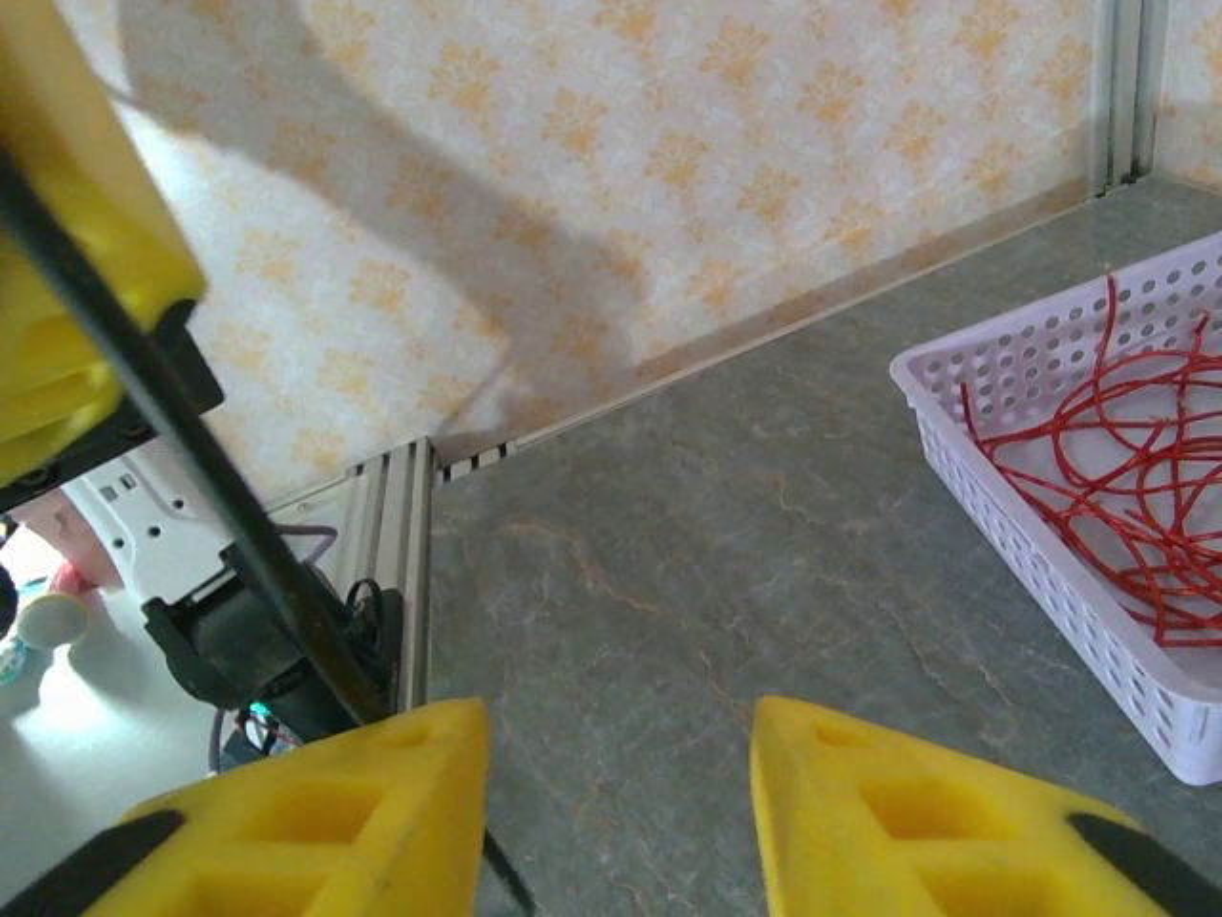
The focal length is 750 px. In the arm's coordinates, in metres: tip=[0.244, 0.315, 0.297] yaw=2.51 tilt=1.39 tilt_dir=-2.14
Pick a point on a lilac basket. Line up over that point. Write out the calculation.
Lilac basket: at (1032, 516)
Where the gripper would land: below the image
Error right in the image ≈ 0.129 m
Error up in the image ≈ 0.193 m
Image right, in the arm's axes = (cos(yaw), sin(yaw)) = (cos(2.51), sin(2.51)) = (-0.807, 0.590)
Image up, in the arm's axes = (-sin(yaw), cos(yaw)) = (-0.590, -0.807)
Move = error right × image right + error up × image up = 0.129 × (-0.807, 0.590) + 0.193 × (-0.590, -0.807) = (-0.218, -0.080) m
Goal = tip + move = (0.244, 0.315) + (-0.218, -0.080) = (0.026, 0.235) m
Length of the move = √((-0.218)² + (-0.080)²) = 0.232 m
Lined up already (within 0.02 m)? 0.232 ≥ 0.02, so no
